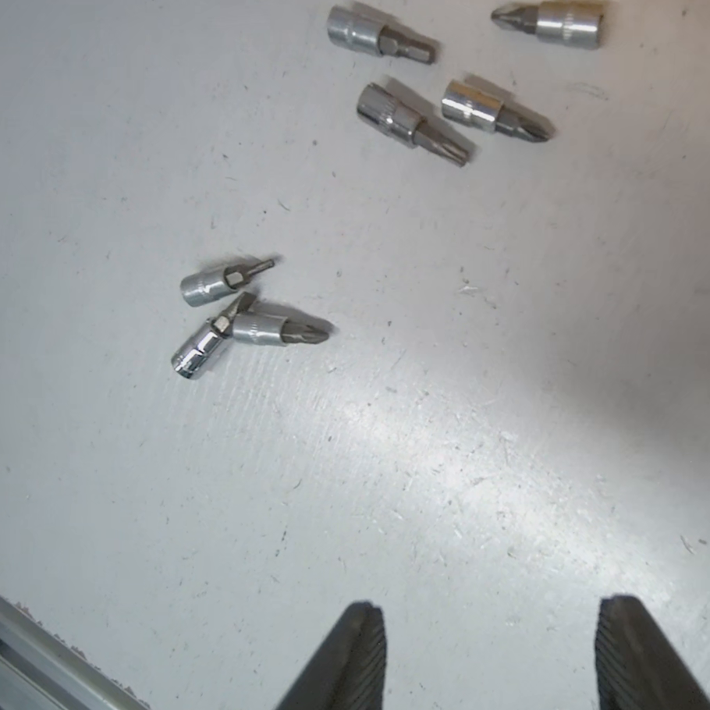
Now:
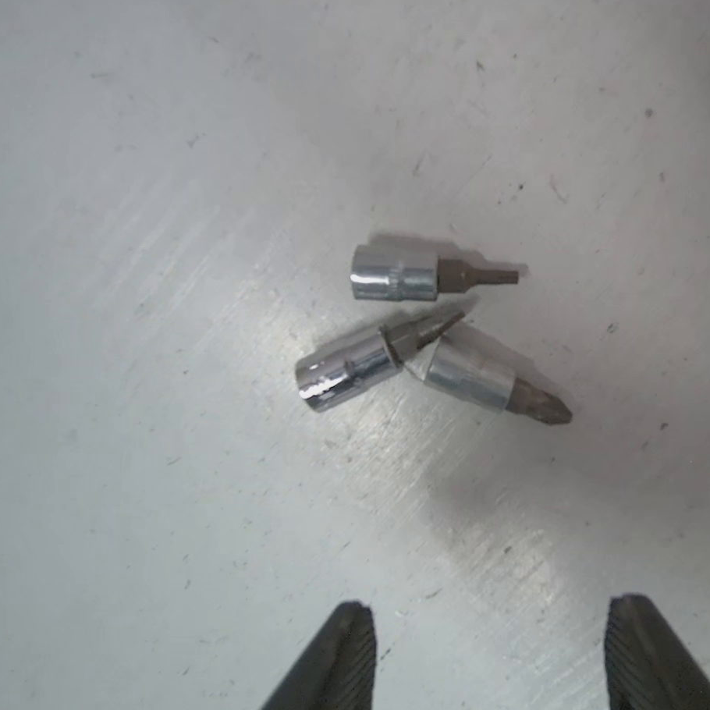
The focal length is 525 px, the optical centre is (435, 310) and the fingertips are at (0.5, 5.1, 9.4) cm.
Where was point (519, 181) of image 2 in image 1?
[263, 209]
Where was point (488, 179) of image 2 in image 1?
[247, 215]
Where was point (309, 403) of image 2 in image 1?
[185, 376]
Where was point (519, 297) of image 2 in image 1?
[284, 274]
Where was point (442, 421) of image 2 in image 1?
[261, 363]
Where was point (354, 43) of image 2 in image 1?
[163, 170]
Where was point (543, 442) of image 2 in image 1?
[324, 359]
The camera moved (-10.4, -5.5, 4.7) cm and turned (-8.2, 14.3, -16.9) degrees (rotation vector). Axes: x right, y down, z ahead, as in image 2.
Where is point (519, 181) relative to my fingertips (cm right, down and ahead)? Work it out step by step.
Same point in image 1: (263, 209)
Lens distortion: small
Corrected for the turn = (263, 209) rotated by (8.2, -14.3, 16.9) degrees = (148, 36)
Parallax in x = 148 - 519 = -371 px
Pixels from centre = 148 - 435 = -287 px
Depth = (focal length * move right - pixels from centre * move ahead) / parallax = (525 * (-10.4) - (-287) * 4.7) / (-371) = (-5460 - (-1348.9)) / (-371) = -4111.1 / (-371) = 11.1 cm
Right of the camera = (x - centre x) * depth / focal length = (519 - 435) * 11.1 / 525 = 1.8 cm
Down from the camera = (y - centre y) * depth / focal length = (181 - 310) * 11.1 / 525 = -2.7 cm
From the fingertips = (right, down, depth) - fingertips = (1.8, -2.7, 11.1) - (0.5, 5.1, 9.4) = (1.3, -7.8, 1.7) cm
Between the fingers? no
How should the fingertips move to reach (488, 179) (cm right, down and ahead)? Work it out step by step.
Same point in image 1: (247, 215)
Lens distortion: small
Corrected for the turn = (247, 215) rotated by (8.2, -14.3, 16.9) degrees = (126, 35)
Parallax in x = 126 - 488 = -362 px
Pixels from centre = 126 - 435 = -309 px
Depth = (focal length * move right - pixels from centre * move ahead) / parallax = (525 * (-10.4) - (-309) * 4.7) / (-362) = (-5460 - (-1452.3)) / (-362) = -4007.7 / (-362) = 11.1 cm
Right of the camera ≈ 1.1 cm
Down from the camera ≈ -2.6 cm
From the fingertips = (right, down, depth) - fingertips = (1.1, -2.6, 11.1) - (0.5, 5.1, 9.4) = (0.6, -7.7, 1.7) cm
Between the fingers? no
